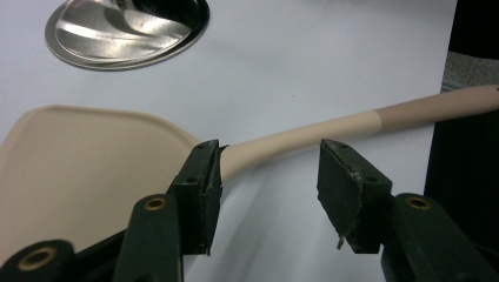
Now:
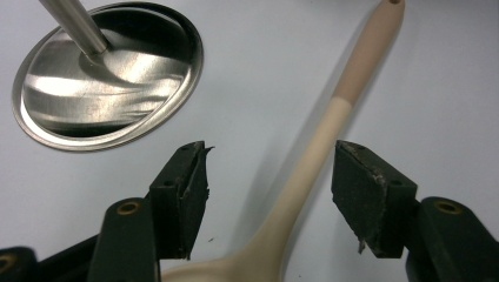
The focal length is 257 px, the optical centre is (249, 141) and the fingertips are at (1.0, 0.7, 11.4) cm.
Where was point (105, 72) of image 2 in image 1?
[124, 23]
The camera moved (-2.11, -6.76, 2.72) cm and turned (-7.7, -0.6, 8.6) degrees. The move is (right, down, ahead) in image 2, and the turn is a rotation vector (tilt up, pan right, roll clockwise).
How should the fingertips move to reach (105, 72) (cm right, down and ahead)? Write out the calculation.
In image 1: (124, 23)
Lens distortion: small
Without the rotation = (124, 23) rotated by (7.7, 0.6, -8.6) degrees = (99, 1)
Parallax in y = 1 − 72 = -71 px
Pixels from centre = 1 − 141 = -140 px
Depth = (focal length × move down − pixels from centre × move ahead) ÷ parallax = (257 × (-6.76) − (-140) × 2.72) ÷ (-71) = (-1737.32 − (-380.8)) ÷ (-71) = -1356.52 ÷ (-71) = 19.1 cm
Right of the camera = (x − centre x) × depth ÷ focal length = (105 − 249) × 19.1 ÷ 257 = -10.7 cm
Down from the camera = (y − centre y) × depth ÷ focal length = (72 − 141) × 19.1 ÷ 257 = -5.1 cm
Offset = (right, down, depth) − fingertips = (-10.7, -5.1, 19.1) − (1.0, 0.7, 11.4) = (-11.7, -5.8, 7.7) cm
Between the fingers? no
